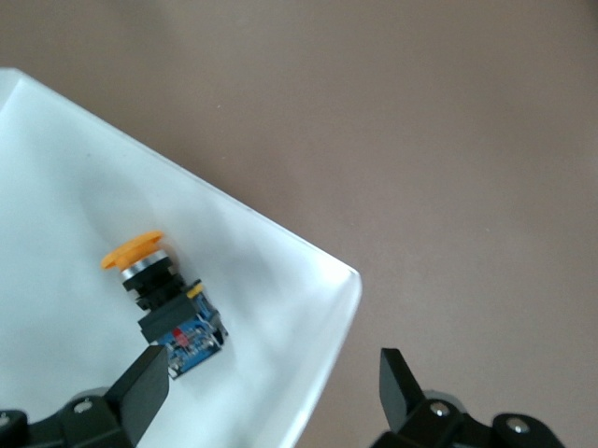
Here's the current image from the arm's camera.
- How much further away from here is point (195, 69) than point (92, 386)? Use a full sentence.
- Relative to the camera, point (195, 69) is deeper than point (92, 386) by 21.0 cm.
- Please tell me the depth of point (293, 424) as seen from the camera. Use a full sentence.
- The camera depth at point (293, 424) is 17.7 cm.
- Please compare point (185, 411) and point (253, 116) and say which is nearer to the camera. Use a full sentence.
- Between point (185, 411) and point (253, 116), the lens is nearest to point (185, 411).
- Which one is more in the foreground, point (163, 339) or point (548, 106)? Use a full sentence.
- Weighing point (163, 339) against point (548, 106) for camera distance, the nearer is point (163, 339).
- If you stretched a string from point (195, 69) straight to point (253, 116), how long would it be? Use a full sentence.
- The 3D distance between point (195, 69) and point (253, 116) comes to 9.2 cm.
